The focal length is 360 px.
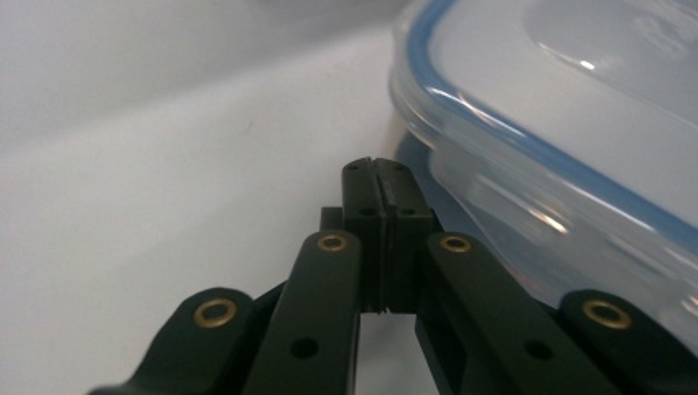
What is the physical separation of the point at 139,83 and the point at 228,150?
0.049 m

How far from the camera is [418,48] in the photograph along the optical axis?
163 millimetres

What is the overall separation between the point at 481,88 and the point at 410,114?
1.54 inches

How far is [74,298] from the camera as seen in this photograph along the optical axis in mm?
110

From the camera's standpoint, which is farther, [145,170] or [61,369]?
[145,170]

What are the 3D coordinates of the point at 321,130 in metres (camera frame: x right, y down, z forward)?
(-0.011, -0.027, 0.143)

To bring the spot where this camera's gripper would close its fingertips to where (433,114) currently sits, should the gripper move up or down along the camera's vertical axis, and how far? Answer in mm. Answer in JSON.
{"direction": "up", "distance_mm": 27}

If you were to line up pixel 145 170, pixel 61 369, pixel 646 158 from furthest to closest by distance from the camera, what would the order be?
pixel 646 158 > pixel 145 170 > pixel 61 369

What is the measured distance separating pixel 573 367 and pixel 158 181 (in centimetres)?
13.0

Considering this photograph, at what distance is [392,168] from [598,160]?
0.308 feet

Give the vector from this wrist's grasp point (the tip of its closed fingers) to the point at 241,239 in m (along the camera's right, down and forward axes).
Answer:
(-0.042, 0.019, 0.015)

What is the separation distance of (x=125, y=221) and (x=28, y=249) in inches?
1.15

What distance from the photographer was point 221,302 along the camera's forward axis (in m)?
0.063

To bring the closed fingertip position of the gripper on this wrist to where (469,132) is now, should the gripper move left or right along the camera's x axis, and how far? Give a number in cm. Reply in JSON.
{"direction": "right", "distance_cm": 3.9}

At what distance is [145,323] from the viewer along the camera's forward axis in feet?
0.359

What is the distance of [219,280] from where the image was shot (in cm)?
11.7

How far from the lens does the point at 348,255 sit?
0.242 ft

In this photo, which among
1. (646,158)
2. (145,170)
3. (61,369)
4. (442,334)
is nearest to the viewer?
(442,334)

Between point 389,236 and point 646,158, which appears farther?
point 646,158

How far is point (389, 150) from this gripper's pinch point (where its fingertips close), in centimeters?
3.6

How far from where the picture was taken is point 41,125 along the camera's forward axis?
0.131m

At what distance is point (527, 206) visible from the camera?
0.393 ft

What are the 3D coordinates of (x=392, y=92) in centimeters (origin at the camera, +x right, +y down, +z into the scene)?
(1.9, -4.5, 15.4)

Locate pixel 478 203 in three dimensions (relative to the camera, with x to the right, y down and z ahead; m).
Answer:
(0.045, 0.002, 0.125)

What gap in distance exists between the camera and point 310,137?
0.142m

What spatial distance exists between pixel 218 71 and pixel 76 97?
0.054 meters

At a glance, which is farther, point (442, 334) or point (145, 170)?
point (145, 170)
